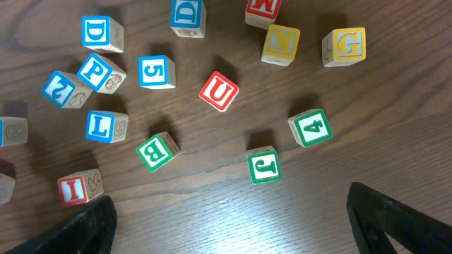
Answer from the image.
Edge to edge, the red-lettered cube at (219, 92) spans 32 millimeters.
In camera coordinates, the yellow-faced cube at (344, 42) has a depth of 216 millimeters.
